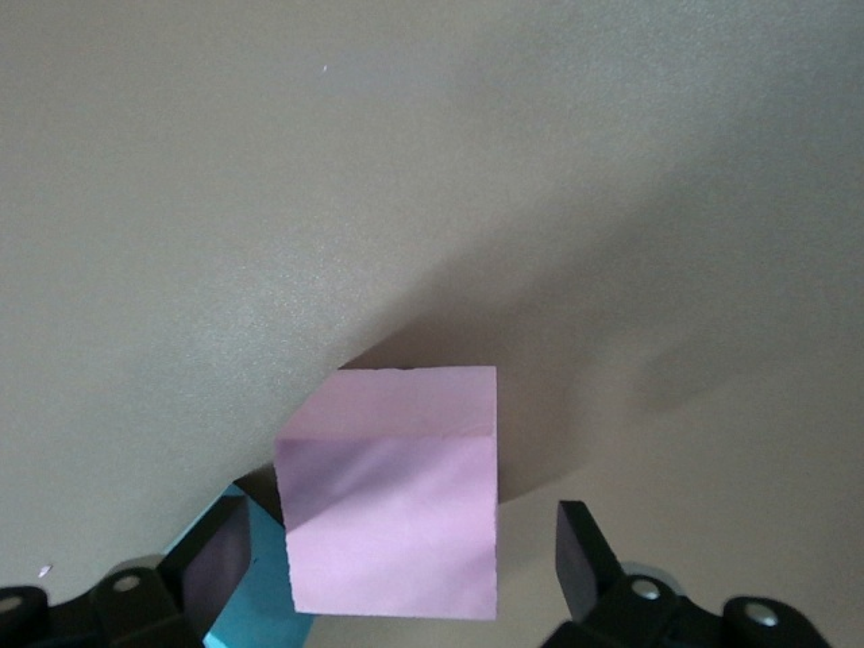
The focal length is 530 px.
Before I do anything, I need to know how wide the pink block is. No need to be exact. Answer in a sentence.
To fit around the pink block, the fingers should spread 6 centimetres.
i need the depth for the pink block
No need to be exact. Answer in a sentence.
From where the picture was taken, the pink block is about 14 centimetres away.
